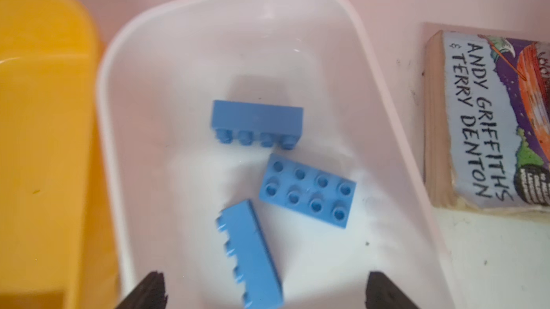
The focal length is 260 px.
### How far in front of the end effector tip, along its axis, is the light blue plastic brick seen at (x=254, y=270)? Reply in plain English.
Approx. 4.9 cm.

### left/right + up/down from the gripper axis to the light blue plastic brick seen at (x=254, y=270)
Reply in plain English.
The gripper should go 0.3 cm left and 5.5 cm down.

